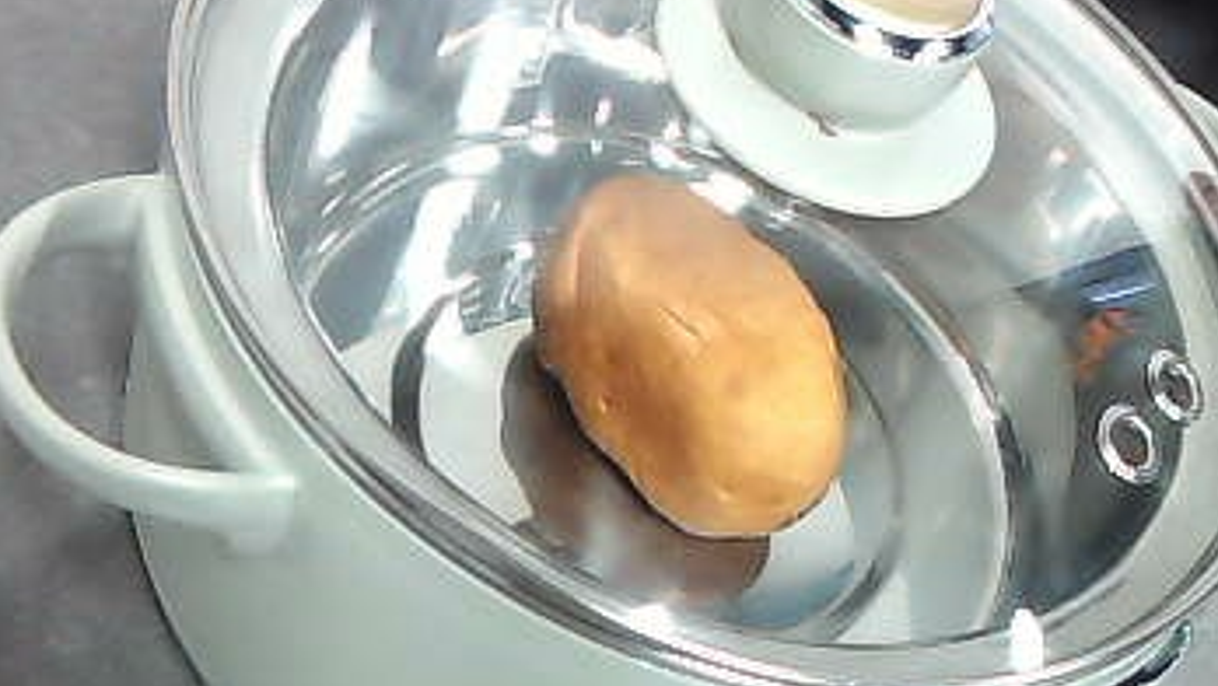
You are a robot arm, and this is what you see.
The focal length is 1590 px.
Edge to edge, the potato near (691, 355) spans 0.09 metres.
